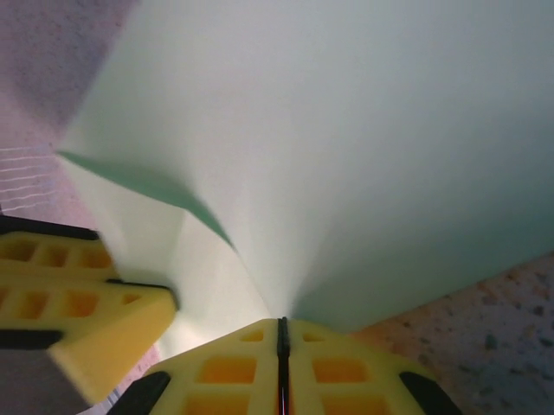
- less depth (the spot at pixel <469, 306> vs the spot at pixel <291, 210>): The spot at pixel <469, 306>
- the spot at pixel <361, 387>/the spot at pixel <67, 105> farther from lens: The spot at pixel <67, 105>
- distance from camera to the spot at pixel <481, 308>: 0.065 m
